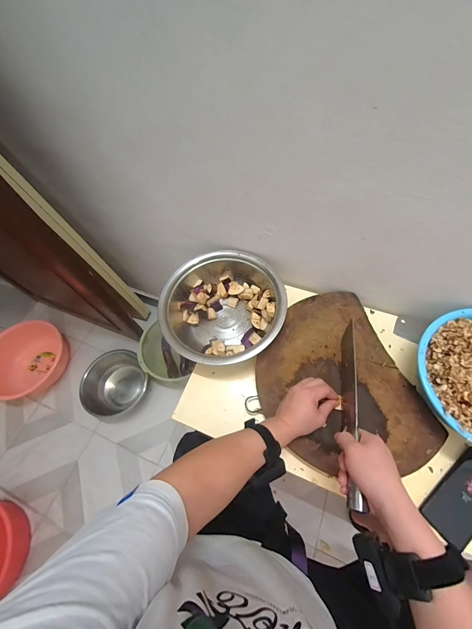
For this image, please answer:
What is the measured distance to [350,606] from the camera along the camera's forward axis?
1.403ft

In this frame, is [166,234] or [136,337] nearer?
[136,337]

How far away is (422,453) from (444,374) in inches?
5.81

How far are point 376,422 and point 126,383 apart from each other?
953 mm

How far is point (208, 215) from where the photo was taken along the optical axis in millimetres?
589

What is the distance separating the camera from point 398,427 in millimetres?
477

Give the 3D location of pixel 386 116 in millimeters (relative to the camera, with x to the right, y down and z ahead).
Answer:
(184, -242, 313)

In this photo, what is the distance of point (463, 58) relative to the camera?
25.7 centimetres

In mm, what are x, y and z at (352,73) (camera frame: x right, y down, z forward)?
(138, -285, 302)

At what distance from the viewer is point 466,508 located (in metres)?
0.443

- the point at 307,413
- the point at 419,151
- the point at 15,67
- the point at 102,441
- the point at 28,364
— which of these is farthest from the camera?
the point at 28,364

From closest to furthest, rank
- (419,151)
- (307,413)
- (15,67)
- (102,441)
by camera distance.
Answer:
(419,151)
(307,413)
(15,67)
(102,441)

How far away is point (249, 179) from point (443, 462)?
0.645m

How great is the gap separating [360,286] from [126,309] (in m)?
0.850

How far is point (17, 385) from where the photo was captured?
1.175 m

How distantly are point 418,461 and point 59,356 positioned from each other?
1.239 metres

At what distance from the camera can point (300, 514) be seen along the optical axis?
84.5 centimetres

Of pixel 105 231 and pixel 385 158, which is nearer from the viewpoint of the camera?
pixel 385 158

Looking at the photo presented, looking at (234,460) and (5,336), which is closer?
(234,460)

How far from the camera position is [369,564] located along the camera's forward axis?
0.993 ft

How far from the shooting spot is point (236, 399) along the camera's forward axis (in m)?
0.562

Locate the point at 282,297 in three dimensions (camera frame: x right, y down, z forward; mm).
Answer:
(102, -38, 563)

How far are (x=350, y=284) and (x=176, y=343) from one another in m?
0.418
